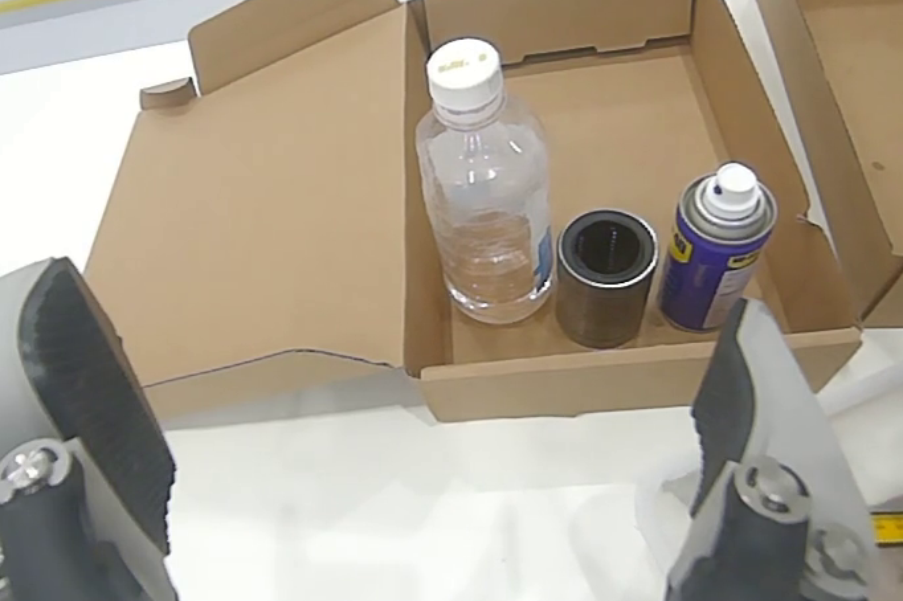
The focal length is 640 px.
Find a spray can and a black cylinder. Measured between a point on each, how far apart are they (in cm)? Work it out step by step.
Spray can: pixel (714, 250), depth ≈ 29.6 cm
Black cylinder: pixel (605, 276), depth ≈ 31.7 cm
Gap across the image ≈ 4.7 cm
Depth gap = 31.7 − 29.6 = 2.1 cm
Distance = √(gap across the image² + depth gap²) = √(4.7² + 2.1²) = 5.1 cm
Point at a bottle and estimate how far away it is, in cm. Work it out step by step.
Pixel: (486, 203)
Edges: (422, 190), (550, 173)
Size in pixels = √((550 − 422)² + (190 − 173)²) = 129 px
Real size ≈ 6.4 cm
Distance from the camera = focal length × real size / size in pixels = 640 × 6.4 / 129 = 31.8 cm
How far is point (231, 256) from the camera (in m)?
0.419
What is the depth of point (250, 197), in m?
0.443
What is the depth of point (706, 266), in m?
0.307
